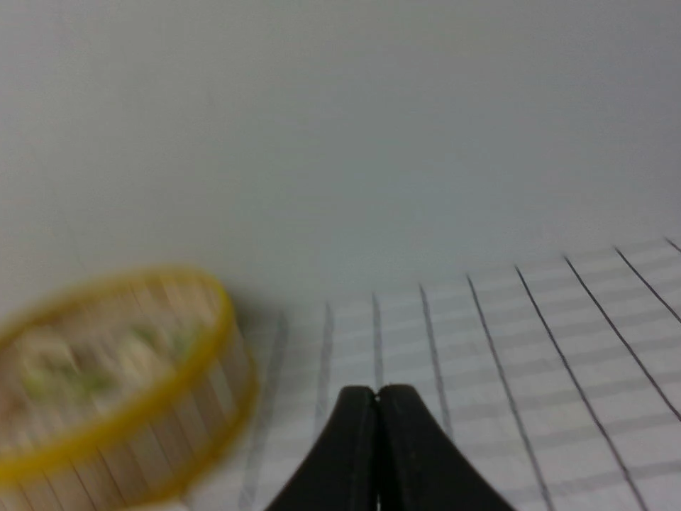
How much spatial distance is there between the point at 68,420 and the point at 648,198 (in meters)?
0.535

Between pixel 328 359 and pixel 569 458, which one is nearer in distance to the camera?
pixel 569 458

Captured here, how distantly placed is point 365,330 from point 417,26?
0.840 ft

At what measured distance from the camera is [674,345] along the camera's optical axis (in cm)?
45.4

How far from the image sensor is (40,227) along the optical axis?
61.9 cm

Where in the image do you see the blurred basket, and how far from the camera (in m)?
(101, 425), 0.380 m

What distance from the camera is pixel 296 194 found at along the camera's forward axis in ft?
1.995

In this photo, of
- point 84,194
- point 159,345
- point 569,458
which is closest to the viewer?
point 569,458

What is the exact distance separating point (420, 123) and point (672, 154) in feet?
0.769

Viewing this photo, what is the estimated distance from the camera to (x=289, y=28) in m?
0.539

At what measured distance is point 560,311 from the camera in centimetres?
51.8

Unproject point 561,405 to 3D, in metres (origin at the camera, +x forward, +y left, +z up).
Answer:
(0.421, -0.145, -0.098)

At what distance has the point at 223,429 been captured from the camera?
1.486ft

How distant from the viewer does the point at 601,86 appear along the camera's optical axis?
1.818 feet

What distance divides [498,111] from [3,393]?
0.467 meters

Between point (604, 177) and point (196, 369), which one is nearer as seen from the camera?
point (196, 369)

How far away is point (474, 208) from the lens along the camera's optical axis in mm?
617

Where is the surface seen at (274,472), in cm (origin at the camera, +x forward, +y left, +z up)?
(42.2, 4.3, -14.2)
